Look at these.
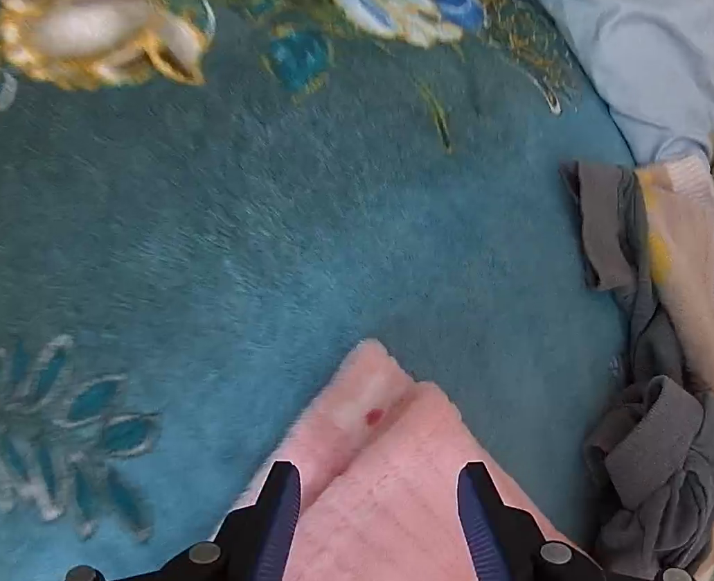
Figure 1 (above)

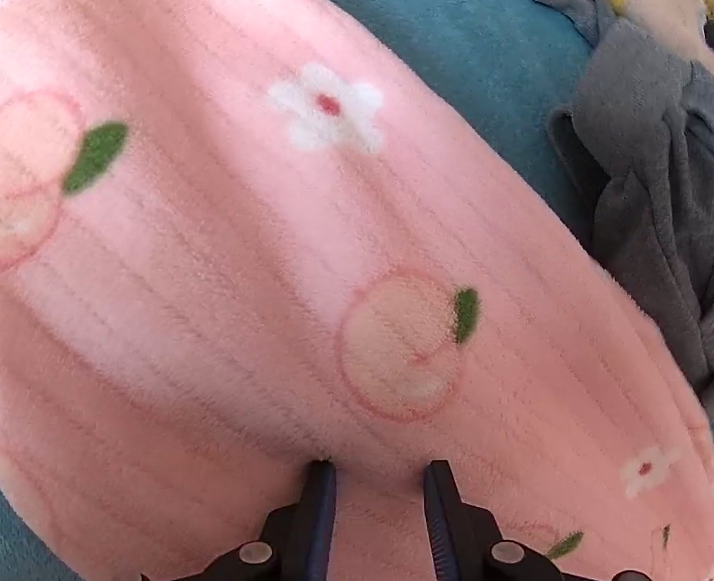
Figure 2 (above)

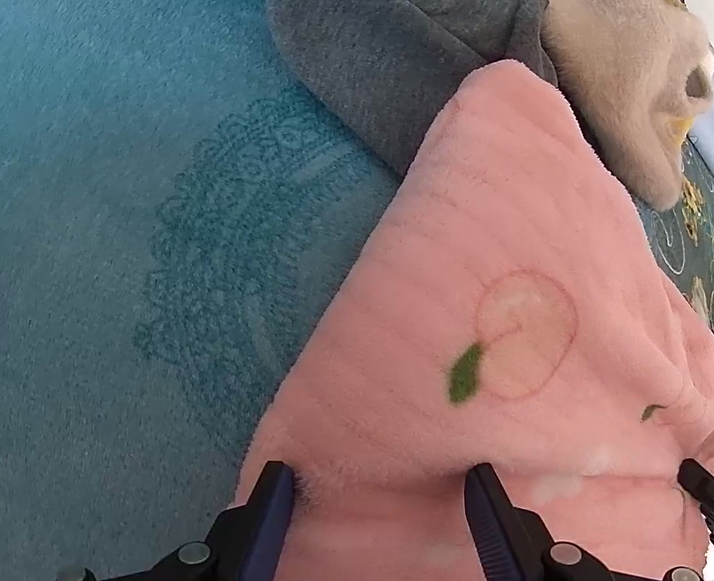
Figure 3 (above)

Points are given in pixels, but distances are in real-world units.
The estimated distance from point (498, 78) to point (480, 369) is 9 centimetres.
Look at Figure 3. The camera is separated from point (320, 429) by 9 centimetres.
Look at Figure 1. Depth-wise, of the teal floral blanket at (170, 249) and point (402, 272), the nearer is the teal floral blanket at (170, 249).
